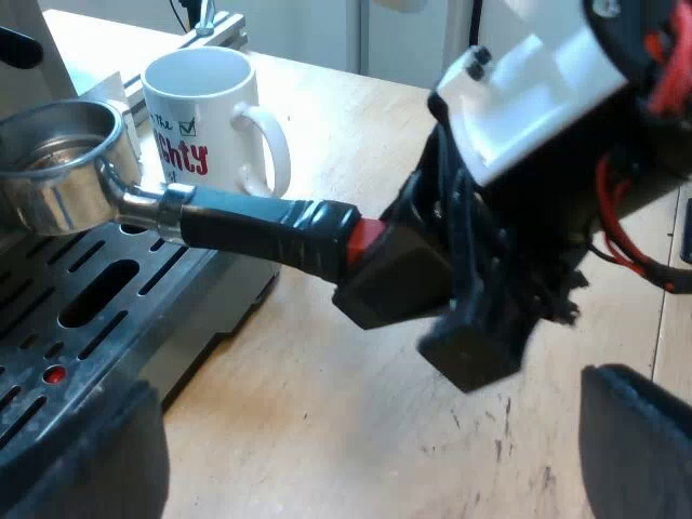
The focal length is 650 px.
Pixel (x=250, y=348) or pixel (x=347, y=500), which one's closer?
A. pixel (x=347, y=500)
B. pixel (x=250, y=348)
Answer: A
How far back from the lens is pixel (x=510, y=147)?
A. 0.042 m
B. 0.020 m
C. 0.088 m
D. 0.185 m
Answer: D
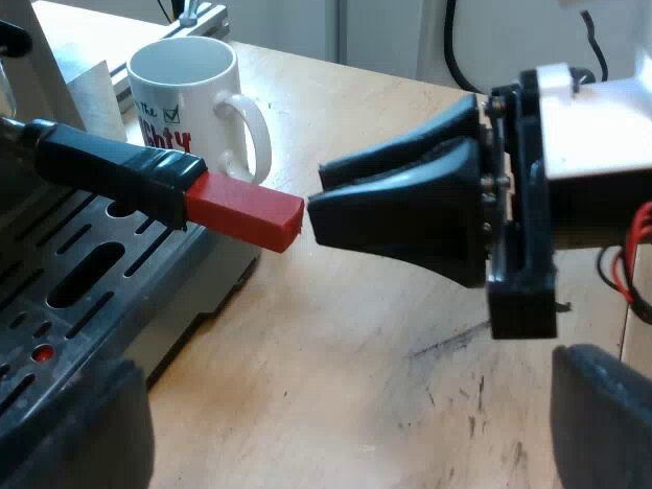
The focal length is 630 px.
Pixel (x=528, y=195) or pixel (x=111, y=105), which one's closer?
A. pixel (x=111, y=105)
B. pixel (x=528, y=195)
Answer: B
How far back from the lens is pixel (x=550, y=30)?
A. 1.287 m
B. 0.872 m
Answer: A
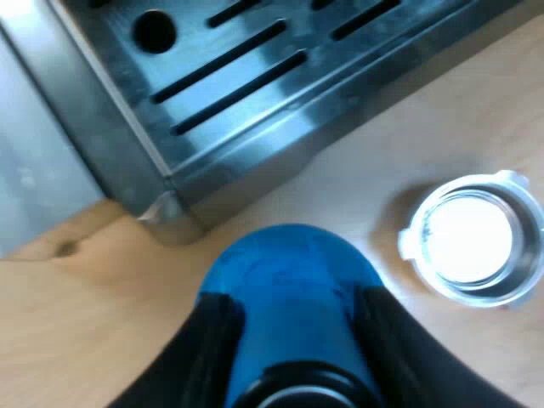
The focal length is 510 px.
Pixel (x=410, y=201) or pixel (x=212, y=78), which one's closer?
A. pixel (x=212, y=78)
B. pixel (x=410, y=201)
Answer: A
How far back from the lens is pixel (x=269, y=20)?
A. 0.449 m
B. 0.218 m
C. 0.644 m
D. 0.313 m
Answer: B
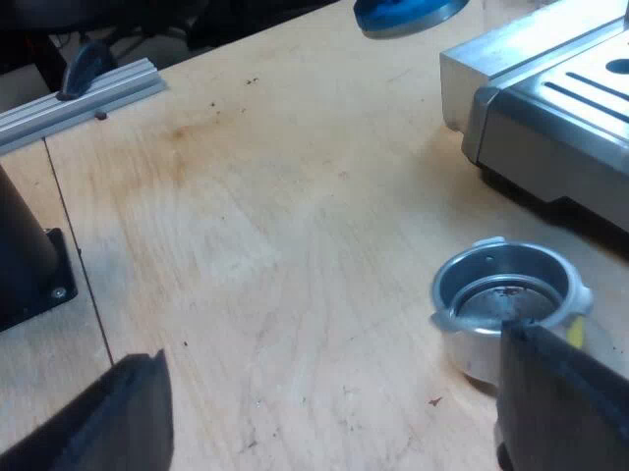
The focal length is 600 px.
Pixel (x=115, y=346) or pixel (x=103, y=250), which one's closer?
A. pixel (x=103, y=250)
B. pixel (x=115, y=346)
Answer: B
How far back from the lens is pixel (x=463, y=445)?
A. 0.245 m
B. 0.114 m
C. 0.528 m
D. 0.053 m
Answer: A
